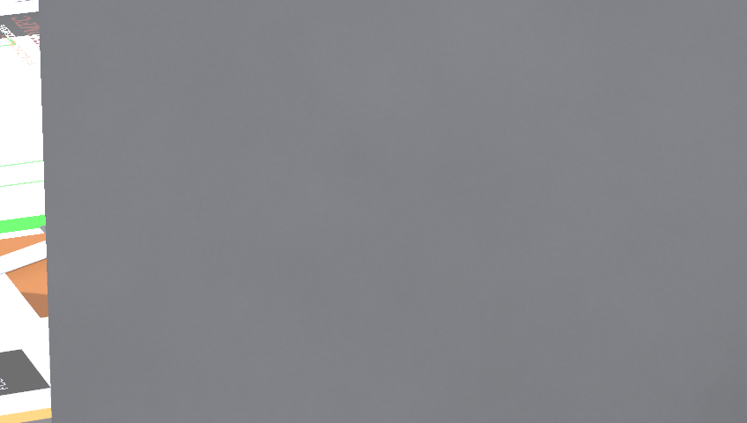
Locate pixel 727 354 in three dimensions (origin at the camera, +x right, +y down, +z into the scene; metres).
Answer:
(0.070, 0.028, 0.624)

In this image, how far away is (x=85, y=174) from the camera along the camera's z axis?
0.626 meters

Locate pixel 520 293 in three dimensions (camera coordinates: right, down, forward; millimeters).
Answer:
(29, 16, 625)

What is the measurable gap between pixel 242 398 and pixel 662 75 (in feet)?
0.360

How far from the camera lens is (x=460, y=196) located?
0.619m

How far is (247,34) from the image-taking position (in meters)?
0.612

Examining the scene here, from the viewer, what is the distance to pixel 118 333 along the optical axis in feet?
2.092

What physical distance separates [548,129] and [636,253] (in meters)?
0.031

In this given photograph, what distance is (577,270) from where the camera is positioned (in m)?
0.622

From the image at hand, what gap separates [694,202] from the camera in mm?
614

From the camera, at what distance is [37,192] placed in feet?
3.935

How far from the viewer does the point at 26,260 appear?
3.698ft

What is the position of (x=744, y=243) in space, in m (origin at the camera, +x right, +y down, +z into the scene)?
(0.073, 0.006, 0.616)

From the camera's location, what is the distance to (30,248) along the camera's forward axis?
1.130 metres

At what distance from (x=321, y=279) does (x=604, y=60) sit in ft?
0.240

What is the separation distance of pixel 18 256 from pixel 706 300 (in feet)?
1.770

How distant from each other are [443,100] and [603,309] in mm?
53
